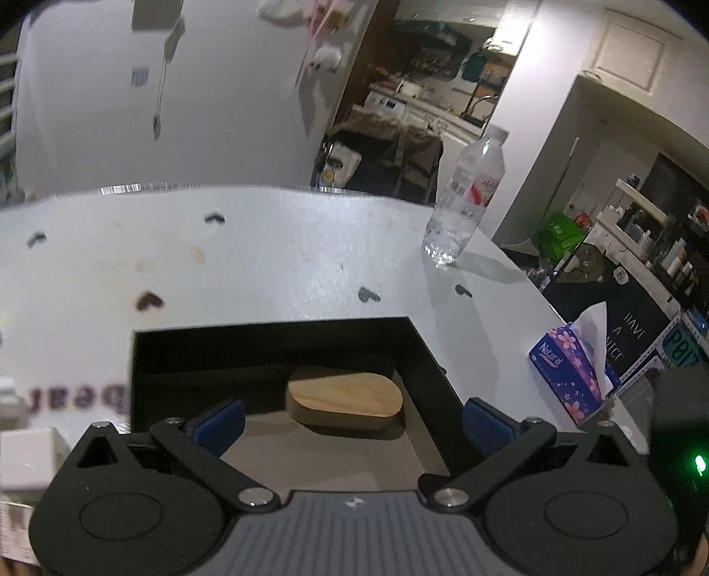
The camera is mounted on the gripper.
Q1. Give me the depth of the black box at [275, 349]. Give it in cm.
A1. 21.8 centimeters.

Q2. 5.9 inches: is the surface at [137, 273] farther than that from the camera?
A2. Yep.

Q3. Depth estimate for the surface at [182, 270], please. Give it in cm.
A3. 30.5 centimeters.

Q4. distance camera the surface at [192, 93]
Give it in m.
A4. 0.733 meters.

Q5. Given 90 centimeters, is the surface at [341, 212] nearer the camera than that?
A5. Yep.

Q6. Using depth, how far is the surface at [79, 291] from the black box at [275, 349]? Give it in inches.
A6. 8.7 inches.

